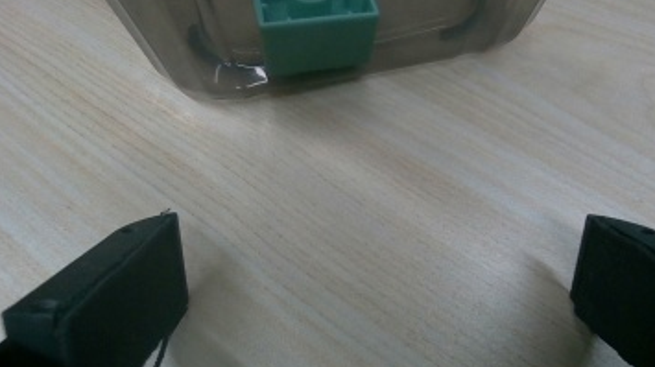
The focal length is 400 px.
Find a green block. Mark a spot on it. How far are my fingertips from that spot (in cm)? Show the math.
Where the fingertips would meet: pixel (374, 224), depth ~ 11.2 cm
Green block: pixel (318, 13), depth ~ 10.8 cm
Forward = object depth - fingertip depth = 10.8 - 11.2 = -0.4 cm
Right of the fingertips ~ -1.5 cm
Down from the fingertips ~ -5.7 cm
Distance = sqrt(forward**2 + right**2 + down**2) = sqrt((-0.4)**2 + (-1.5)**2 + (-5.7)**2) = 5.9 cm
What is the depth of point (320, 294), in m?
0.097
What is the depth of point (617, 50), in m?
0.134
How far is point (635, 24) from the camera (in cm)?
14.0
